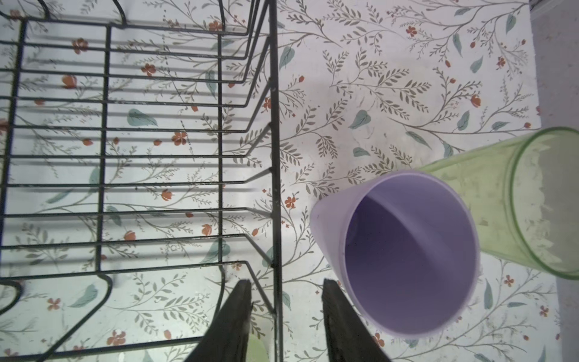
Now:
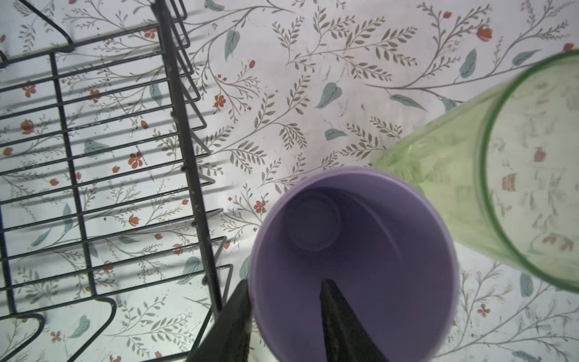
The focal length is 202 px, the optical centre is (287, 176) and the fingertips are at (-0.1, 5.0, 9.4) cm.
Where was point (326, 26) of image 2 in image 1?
[365, 65]
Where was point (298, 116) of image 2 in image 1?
[333, 131]
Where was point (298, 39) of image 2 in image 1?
[341, 68]
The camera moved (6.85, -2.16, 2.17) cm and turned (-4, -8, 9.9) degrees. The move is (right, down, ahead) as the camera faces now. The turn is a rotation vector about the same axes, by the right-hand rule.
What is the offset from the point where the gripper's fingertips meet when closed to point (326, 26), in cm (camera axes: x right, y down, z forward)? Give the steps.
Match in image 1: (365, 65)
Lens distortion: small
Corrected for the turn = (365, 65) rotated by (4, 8, -9.9) degrees = (379, 22)
Disparity in x = 379 - 326 = 53 px
Pixels from centre = 379 - 287 = 92 px
Depth = (focal length * move right - pixels from centre * move ahead) / disparity = (202 * 6.85 - 92 * 2.17) / 53 = (1383.7 - 199.64) / 53 = 1184.06 / 53 = 22.3 cm
Right of the camera ~ 4.3 cm
Down from the camera ~ -15.4 cm
From the fingertips = (right, down, depth) - fingertips = (4.3, -15.4, 22.3) - (-0.1, 5.0, 9.4) = (4.4, -20.4, 12.9) cm
Between the fingers? no
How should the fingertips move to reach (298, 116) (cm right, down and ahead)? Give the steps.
Match in image 1: (333, 131)
Lens distortion: small
Corrected for the turn = (333, 131) rotated by (4, 8, -9.9) degrees = (355, 104)
Disparity in x = 355 - 298 = 57 px
Pixels from centre = 355 - 287 = 68 px
Depth = (focal length * move right - pixels from centre * move ahead) / disparity = (202 * 6.85 - 68 * 2.17) / 57 = (1383.7 - 147.56) / 57 = 1236.14 / 57 = 21.7 cm
Right of the camera ~ 1.2 cm
Down from the camera ~ -6.0 cm
From the fingertips = (right, down, depth) - fingertips = (1.2, -6.0, 21.7) - (-0.1, 5.0, 9.4) = (1.3, -11.0, 12.3) cm
Between the fingers? no
